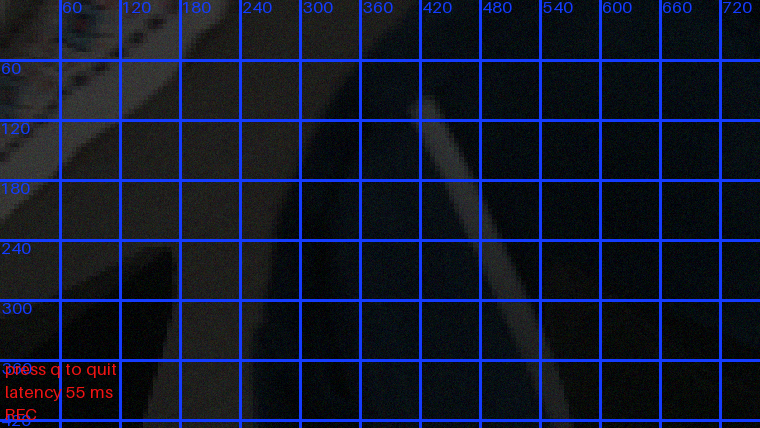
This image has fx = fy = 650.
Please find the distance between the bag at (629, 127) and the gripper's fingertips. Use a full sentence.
The distance separating the bag at (629, 127) from the fingertips is 10.1 cm.
